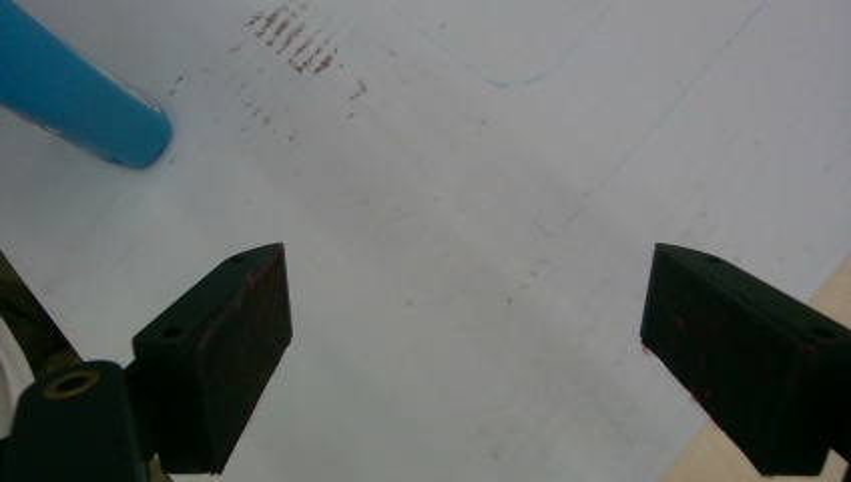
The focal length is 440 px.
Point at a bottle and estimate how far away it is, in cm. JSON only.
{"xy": [81, 95], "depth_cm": 20.5}
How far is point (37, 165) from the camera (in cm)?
27.3
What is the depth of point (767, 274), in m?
0.22
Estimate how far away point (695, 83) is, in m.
0.25
